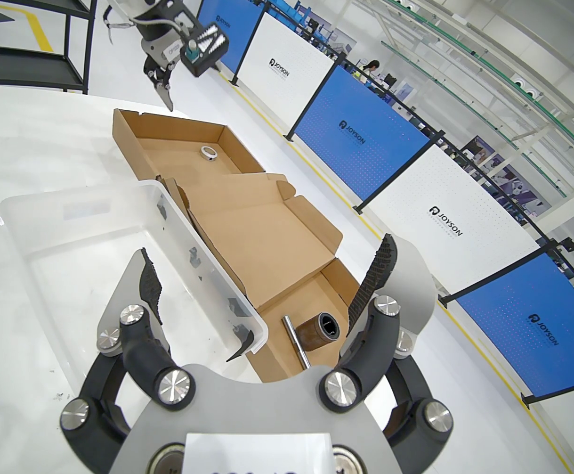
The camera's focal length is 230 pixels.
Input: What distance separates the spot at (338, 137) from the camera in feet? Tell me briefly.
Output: Approximately 9.1 feet.
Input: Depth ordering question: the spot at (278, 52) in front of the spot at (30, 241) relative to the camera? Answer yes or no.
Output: no
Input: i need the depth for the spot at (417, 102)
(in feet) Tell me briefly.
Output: Around 12.9 feet.
